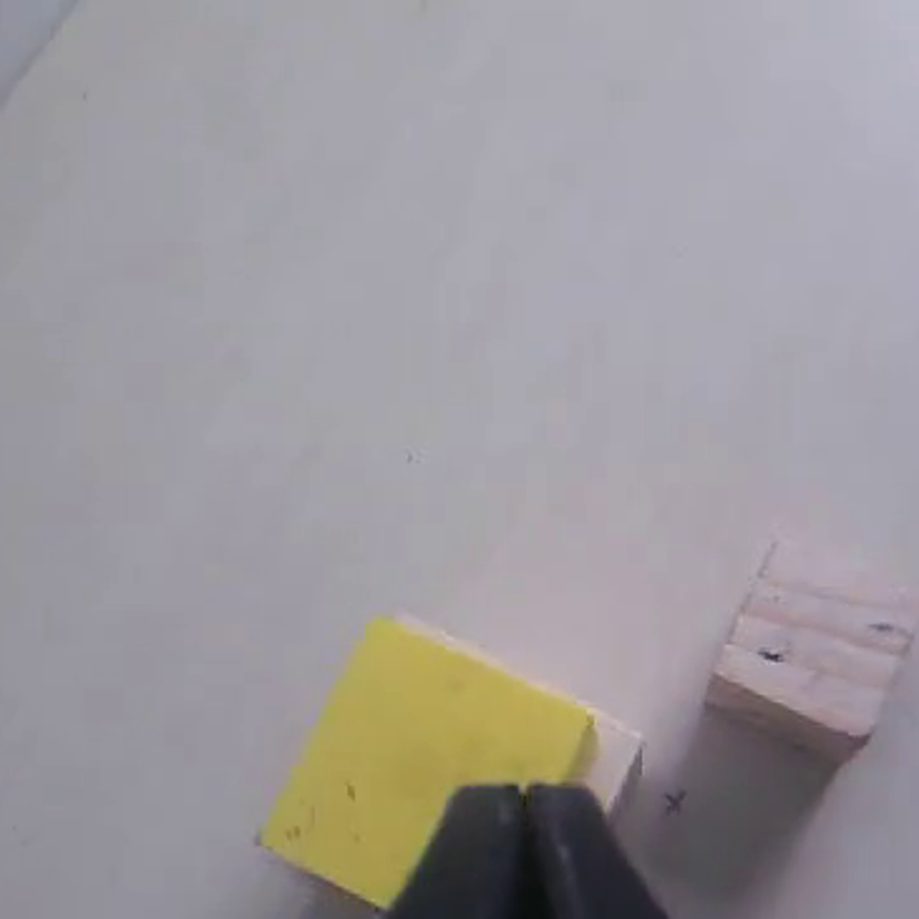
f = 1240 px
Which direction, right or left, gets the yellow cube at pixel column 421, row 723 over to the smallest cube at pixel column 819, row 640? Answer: right
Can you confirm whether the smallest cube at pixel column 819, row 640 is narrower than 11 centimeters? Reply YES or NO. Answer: YES
